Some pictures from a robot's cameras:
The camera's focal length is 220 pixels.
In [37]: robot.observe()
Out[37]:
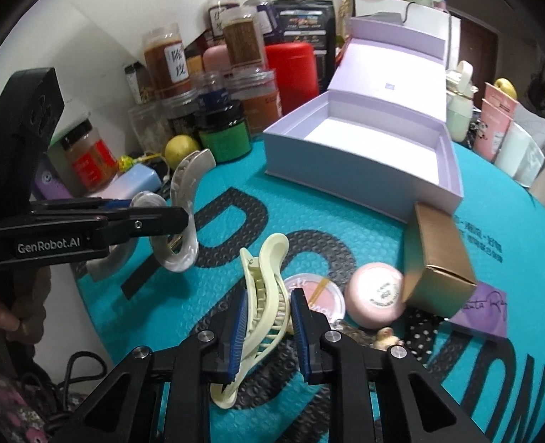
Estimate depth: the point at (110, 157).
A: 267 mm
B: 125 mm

A

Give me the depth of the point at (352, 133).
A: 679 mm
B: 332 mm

B

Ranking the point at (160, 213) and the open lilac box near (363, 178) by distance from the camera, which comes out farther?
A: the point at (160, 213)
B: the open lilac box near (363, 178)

B

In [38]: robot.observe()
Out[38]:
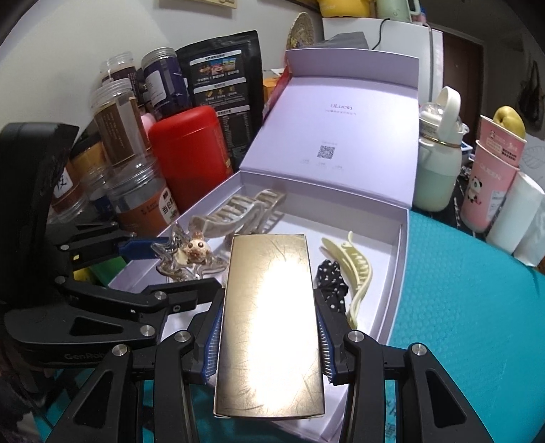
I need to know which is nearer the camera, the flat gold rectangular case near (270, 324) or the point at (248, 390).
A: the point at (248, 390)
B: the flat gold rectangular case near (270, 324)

A

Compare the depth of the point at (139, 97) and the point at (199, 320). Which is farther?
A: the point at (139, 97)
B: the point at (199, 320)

A

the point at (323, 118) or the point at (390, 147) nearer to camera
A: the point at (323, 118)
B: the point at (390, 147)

B

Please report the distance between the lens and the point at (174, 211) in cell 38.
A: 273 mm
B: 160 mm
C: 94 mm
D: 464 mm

A

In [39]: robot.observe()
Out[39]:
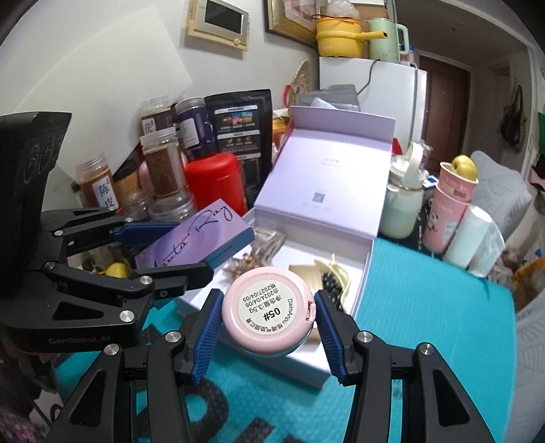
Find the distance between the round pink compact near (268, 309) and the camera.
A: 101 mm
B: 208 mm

A

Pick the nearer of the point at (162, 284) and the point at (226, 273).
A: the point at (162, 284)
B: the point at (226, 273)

A

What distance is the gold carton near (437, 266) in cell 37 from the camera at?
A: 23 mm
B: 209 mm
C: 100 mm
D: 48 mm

C

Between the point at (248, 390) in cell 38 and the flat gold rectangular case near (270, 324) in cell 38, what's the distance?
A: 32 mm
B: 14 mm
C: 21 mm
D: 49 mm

A

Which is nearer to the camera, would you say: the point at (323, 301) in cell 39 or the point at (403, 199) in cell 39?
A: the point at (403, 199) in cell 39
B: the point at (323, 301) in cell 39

B

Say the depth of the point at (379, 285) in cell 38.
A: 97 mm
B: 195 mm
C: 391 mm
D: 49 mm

B

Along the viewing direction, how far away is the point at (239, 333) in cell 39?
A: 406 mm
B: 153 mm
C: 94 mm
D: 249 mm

C

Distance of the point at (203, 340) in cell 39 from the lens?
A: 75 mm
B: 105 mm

A

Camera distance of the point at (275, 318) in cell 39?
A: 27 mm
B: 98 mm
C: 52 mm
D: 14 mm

B

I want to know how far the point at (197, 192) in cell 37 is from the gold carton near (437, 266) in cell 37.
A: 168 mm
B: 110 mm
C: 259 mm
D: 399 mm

C

